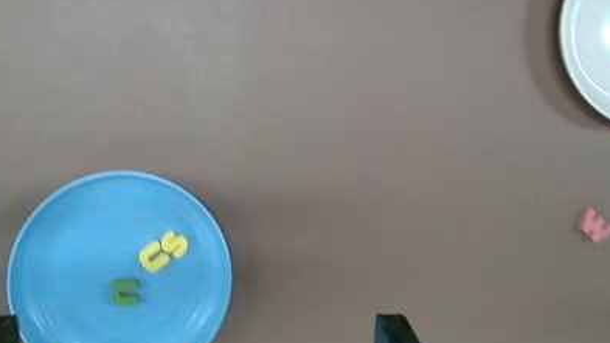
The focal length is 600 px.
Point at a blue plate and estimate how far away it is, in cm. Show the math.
Pixel: (110, 334)
Opposite edges: (8, 280), (230, 280)
Size in pixels = 230 - 8 = 222 px
Actual size ≈ 19.7 cm
Depth = focal length * actual size / size in pixels = 600 * 19.7 / 222 = 53.2 cm
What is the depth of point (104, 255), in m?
0.554
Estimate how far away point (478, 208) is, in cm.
60.5
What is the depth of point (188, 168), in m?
0.567
